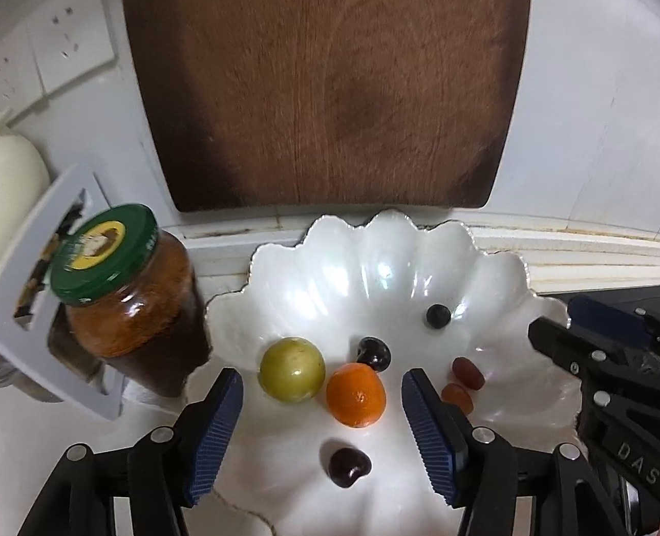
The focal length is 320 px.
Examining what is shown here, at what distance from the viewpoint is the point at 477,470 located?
6.2 centimetres

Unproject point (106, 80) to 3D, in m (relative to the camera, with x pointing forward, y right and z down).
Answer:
(0.174, -0.179, -0.159)

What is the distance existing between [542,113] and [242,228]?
0.312m

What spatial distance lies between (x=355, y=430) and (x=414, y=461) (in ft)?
0.169

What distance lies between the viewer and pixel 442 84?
17.8 centimetres

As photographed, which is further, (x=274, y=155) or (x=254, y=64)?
(x=274, y=155)

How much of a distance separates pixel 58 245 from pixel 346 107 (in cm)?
24.0

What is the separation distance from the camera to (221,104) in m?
0.186

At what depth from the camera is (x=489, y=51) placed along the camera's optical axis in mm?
155

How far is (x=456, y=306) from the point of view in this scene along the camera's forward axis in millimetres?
276

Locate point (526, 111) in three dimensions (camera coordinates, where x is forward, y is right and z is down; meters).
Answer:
(0.213, 0.172, -0.141)

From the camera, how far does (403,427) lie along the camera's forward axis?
21.1cm

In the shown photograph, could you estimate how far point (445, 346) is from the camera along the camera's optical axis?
0.259 m

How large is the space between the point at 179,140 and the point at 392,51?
160 millimetres

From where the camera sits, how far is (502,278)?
253mm

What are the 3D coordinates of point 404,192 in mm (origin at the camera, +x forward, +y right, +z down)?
(242, 59, -61)

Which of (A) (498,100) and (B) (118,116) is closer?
(A) (498,100)

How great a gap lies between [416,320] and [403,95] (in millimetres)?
190

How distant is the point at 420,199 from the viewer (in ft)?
0.806

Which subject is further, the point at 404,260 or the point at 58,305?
the point at 404,260

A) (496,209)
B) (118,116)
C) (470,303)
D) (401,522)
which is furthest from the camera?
(496,209)

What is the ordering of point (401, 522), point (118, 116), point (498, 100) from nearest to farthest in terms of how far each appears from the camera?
point (401, 522) → point (498, 100) → point (118, 116)

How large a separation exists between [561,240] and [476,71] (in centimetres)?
24.8
